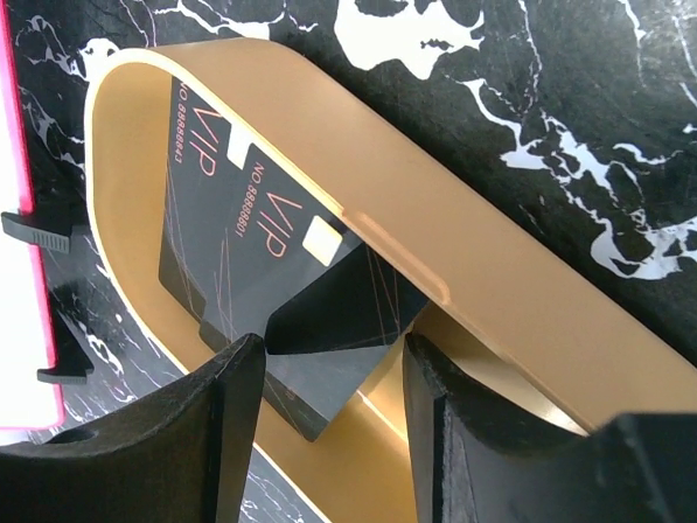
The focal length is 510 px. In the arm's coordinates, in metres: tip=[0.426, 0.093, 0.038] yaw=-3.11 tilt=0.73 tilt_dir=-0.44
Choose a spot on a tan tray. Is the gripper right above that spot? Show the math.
Tan tray: at (539, 337)
Going straight down, the gripper lands at: (330, 345)
Gap right in the picture ≈ 0.059 m
Gap up in the picture ≈ 0.037 m
Picture right, in the arm's axes = (cos(yaw), sin(yaw)) = (cos(-3.11), sin(-3.11)) = (-1.000, -0.032)
Picture up, in the arm's axes = (-sin(yaw), cos(yaw)) = (0.032, -1.000)
Move = gap right × picture right + gap up × picture up = 0.059 × (-1.000, -0.032) + 0.037 × (0.032, -1.000) = (-0.058, -0.039) m
New position = tip + move = (0.426, 0.093) + (-0.058, -0.039) = (0.368, 0.054) m
Distance to move = √((-0.058)² + (-0.039)²) = 0.070 m
Lined up (within 0.02 m)? 0.070 ≥ 0.02, so no
